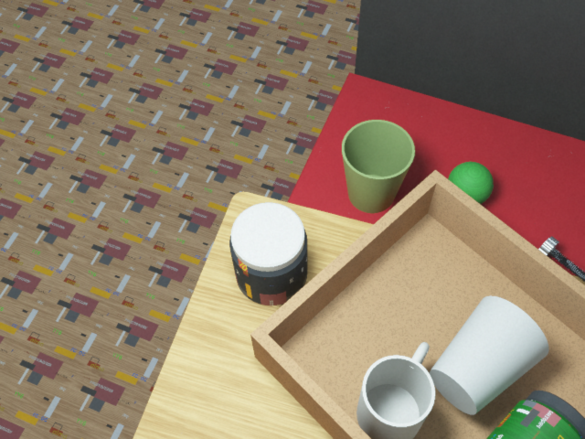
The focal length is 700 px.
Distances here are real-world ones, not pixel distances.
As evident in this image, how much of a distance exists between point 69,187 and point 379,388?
150.1 centimetres

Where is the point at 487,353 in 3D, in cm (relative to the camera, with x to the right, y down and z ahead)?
(20.0, 13.7, 71.2)

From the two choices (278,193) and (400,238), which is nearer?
(400,238)

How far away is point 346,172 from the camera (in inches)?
32.99

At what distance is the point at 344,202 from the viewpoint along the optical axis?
2.968ft

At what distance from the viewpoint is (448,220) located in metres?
0.86

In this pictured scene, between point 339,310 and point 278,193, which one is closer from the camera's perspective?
point 339,310

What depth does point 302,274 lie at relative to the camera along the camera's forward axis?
0.80m

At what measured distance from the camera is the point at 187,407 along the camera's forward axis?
775mm

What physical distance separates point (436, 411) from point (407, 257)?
7.48 inches

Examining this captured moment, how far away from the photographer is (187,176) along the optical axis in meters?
2.05

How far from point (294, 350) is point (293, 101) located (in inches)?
58.21

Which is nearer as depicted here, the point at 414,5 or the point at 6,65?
the point at 414,5

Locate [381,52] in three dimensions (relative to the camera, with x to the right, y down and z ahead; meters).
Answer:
(0.135, -0.252, 1.050)

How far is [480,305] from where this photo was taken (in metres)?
0.76

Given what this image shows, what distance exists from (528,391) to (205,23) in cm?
189.1

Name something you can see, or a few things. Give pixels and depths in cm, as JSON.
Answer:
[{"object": "ball", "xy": [473, 180], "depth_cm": 85.4}, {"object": "mug", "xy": [396, 396], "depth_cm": 77.0}]

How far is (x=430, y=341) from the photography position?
2.640 feet
